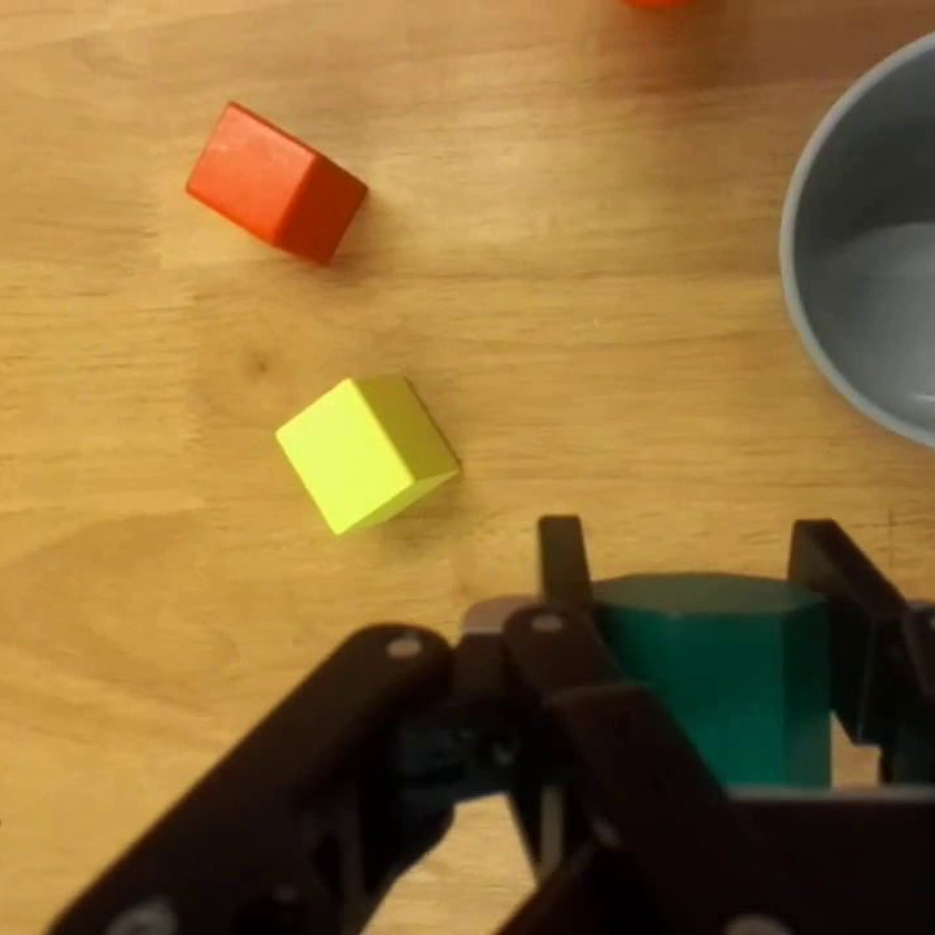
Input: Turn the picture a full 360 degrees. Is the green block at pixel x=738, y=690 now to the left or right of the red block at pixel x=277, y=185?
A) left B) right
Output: B
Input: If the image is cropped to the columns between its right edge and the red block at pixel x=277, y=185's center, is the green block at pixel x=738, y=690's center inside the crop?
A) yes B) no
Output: A
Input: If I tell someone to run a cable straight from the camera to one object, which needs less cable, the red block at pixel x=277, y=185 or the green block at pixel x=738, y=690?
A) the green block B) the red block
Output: A
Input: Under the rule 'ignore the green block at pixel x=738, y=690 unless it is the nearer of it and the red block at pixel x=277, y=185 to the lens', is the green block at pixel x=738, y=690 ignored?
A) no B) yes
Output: A
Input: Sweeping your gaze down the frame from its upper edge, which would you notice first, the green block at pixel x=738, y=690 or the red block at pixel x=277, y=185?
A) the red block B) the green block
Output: A
